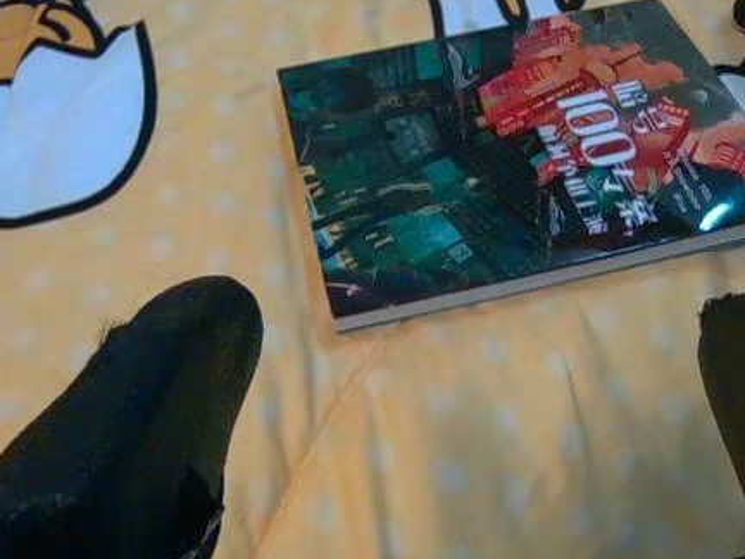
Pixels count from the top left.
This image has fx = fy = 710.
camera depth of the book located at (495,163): 310 mm
